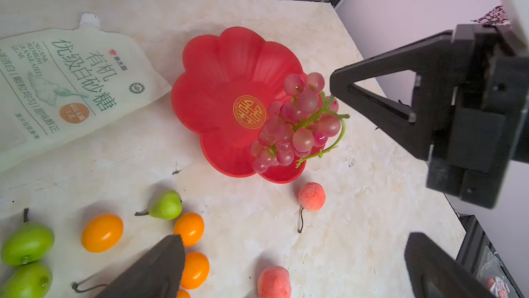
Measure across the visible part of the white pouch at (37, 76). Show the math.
Actual span ~ 13.2 cm
Endpoints: (21, 34), (64, 143)
Span in the image = sqrt((64 - 21)**2 + (143 - 34)**2) = 117 px
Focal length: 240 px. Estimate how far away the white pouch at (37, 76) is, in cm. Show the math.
Distance from the camera = focal length * actual span / span in the image = 240 * 13.2 / 117 = 27.1 cm
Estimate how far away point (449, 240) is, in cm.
55.0
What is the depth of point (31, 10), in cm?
29.6
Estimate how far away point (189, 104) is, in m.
0.321
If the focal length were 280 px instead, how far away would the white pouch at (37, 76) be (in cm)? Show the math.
Distance from the camera = focal length * actual span / span in the image = 280 * 13.2 / 117 = 31.6 cm
